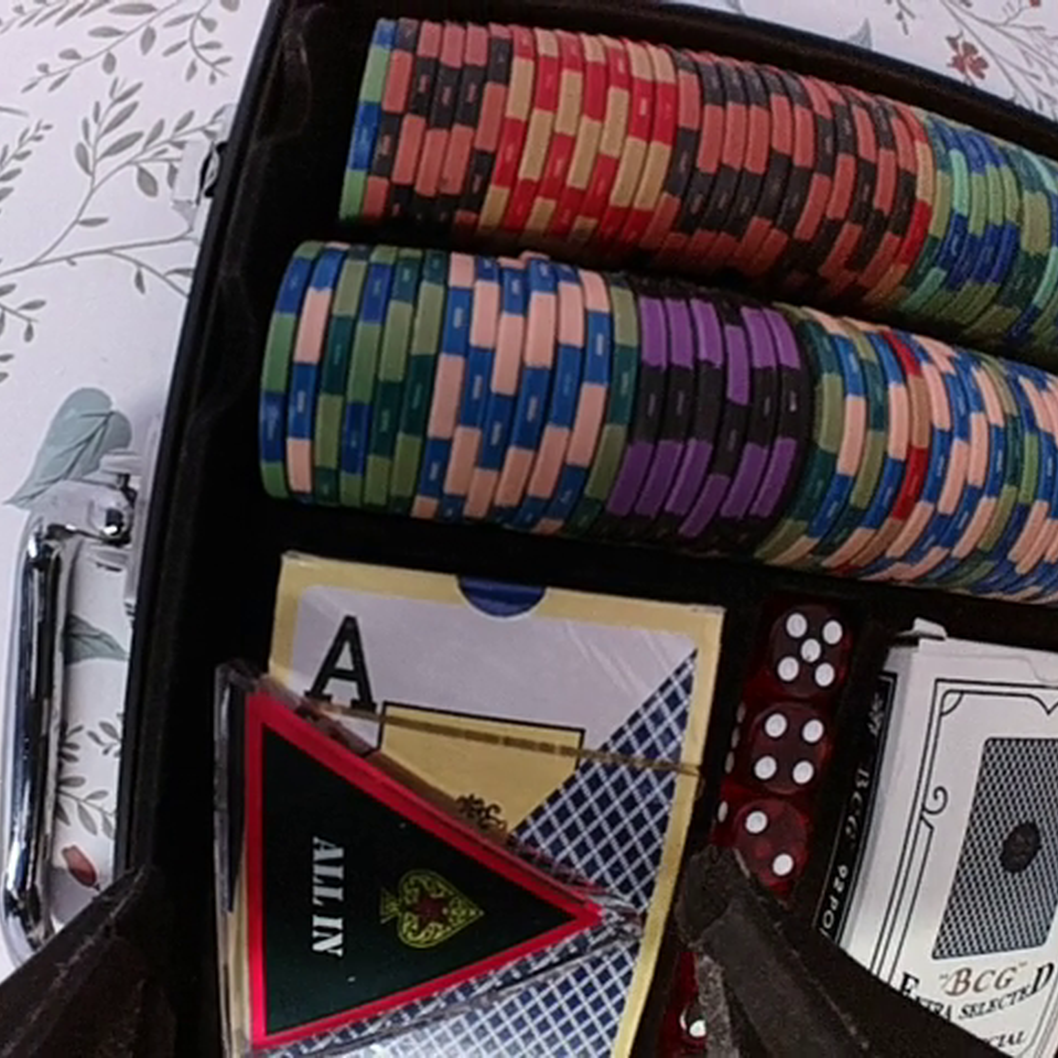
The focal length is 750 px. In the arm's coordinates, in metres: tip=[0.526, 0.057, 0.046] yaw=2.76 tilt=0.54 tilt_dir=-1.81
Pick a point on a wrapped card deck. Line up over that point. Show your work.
Wrapped card deck: pixel (594, 682)
Going straight down, the gripper lands at: (431, 899)
Gap right in the image ≈ 0.023 m
Gap up in the image ≈ 0.030 m
Image right, in the arm's axes = (cos(yaw), sin(yaw)) = (cos(2.76), sin(2.76)) = (-0.928, 0.372)
Image up, in the arm's axes = (-sin(yaw), cos(yaw)) = (-0.372, -0.928)
Move = gap right * image right + gap up * image up = 0.023 * (-0.928, 0.372) + 0.030 * (-0.372, -0.928) = (-0.033, -0.019) m
Goal = tip + move = (0.526, 0.057) + (-0.033, -0.019) = (0.493, 0.038) m
Length of the move = sqrt((-0.033)^2 + (-0.019)^2) = 0.038 m
Lined up before moving (within 0.02 m)? 0.038 >= 0.02, so no
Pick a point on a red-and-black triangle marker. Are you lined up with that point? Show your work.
Red-and-black triangle marker: pixel (373, 904)
Going straight down, the gripper lands at: (431, 899)
Gap right in the image ≈ -0.008 m
Gap up in the image ≈ -0.001 m
Image right, in the arm's axes = (cos(yaw), sin(yaw)) = (cos(2.76), sin(2.76)) = (-0.928, 0.372)
Image up, in the arm's axes = (-sin(yaw), cos(yaw)) = (-0.372, -0.928)
Move = gap right * image right + gap up * image up = -0.008 * (-0.928, 0.372) + (-0.001) * (-0.372, -0.928) = (0.008, -0.002) m
Goal = tip + move = (0.526, 0.057) + (0.008, -0.002) = (0.534, 0.055) m
Length of the move = sqrt(0.008^2 + (-0.002)^2) = 0.008 m
Lined up (within 0.02 m)? 0.008 < 0.02, so yes
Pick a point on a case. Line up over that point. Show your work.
Case: pixel (199, 439)
Going straight down, the gripper lands at: (431, 899)
Gap right in the image ≈ -0.030 m
Gap up in the image ≈ 0.064 m
Image right, in the arm's axes = (cos(yaw), sin(yaw)) = (cos(2.76), sin(2.76)) = (-0.928, 0.372)
Image up, in the arm's axes = (-sin(yaw), cos(yaw)) = (-0.372, -0.928)
Move = gap right * image right + gap up * image up = -0.030 * (-0.928, 0.372) + 0.064 * (-0.372, -0.928) = (0.004, -0.071) m
Goal = tip + move = (0.526, 0.057) + (0.004, -0.071) = (0.530, -0.014) m
Length of the move = sqrt(0.004^2 + (-0.071)^2) = 0.071 m
Lined up before moving (within 0.02 m)? 0.071 >= 0.02, so no
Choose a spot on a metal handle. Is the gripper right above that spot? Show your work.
Metal handle: pixel (38, 730)
Going straight down, the gripper lands at: (431, 899)
Gap right in the image ≈ -0.081 m
Gap up in the image ≈ 0.016 m
Image right, in the arm's axes = (cos(yaw), sin(yaw)) = (cos(2.76), sin(2.76)) = (-0.928, 0.372)
Image up, in the arm's axes = (-sin(yaw), cos(yaw)) = (-0.372, -0.928)
Move = gap right * image right + gap up * image up = -0.081 * (-0.928, 0.372) + 0.016 * (-0.372, -0.928) = (0.069, -0.045) m
Goal = tip + move = (0.526, 0.057) + (0.069, -0.045) = (0.595, 0.012) m
Length of the move = sqrt(0.069^2 + (-0.045)^2) = 0.082 m
Lined up (within 0.02 m)? 0.082 >= 0.02, so no
